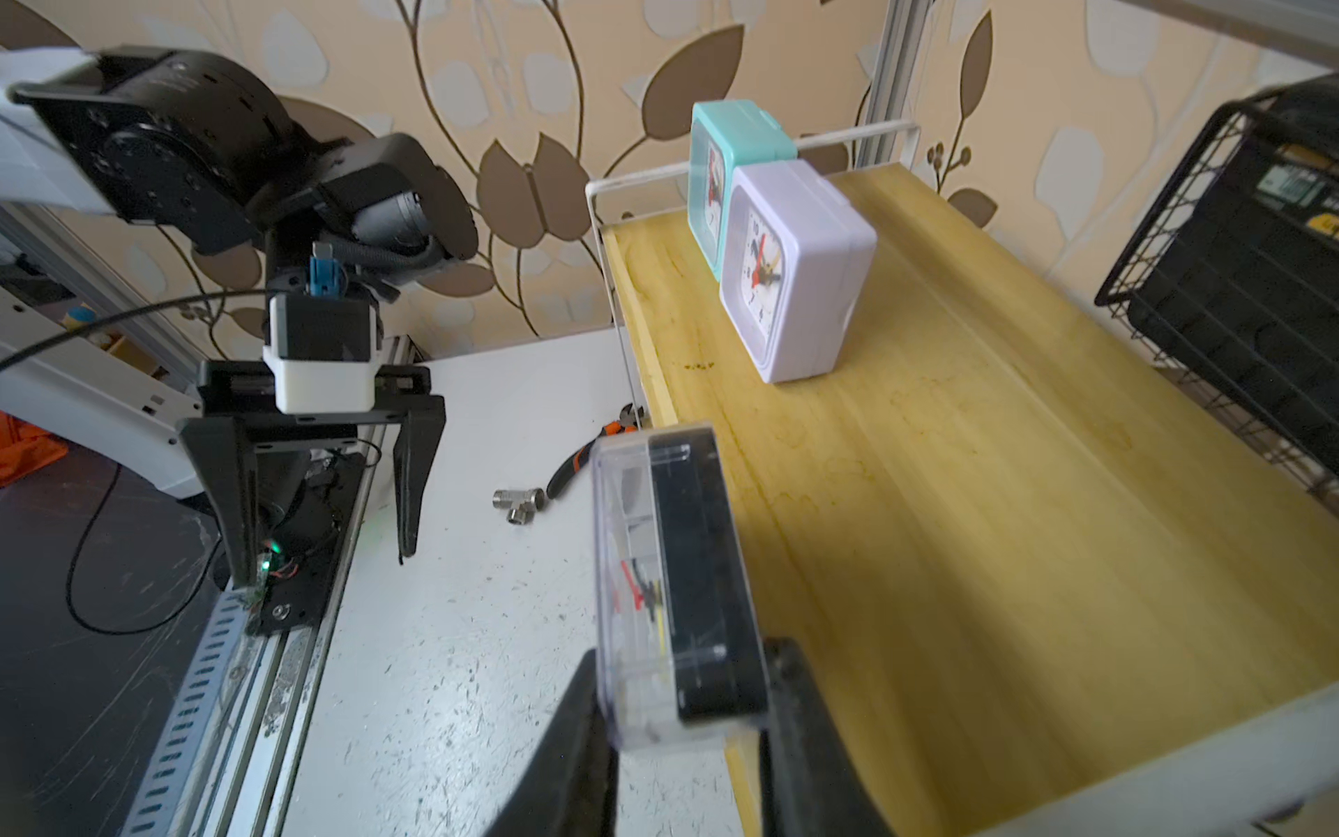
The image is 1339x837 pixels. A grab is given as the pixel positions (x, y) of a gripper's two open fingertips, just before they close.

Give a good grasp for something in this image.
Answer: [[686, 264], [878, 259]]

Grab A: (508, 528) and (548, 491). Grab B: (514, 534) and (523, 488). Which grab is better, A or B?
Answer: B

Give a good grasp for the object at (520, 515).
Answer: [[499, 483], [530, 534]]

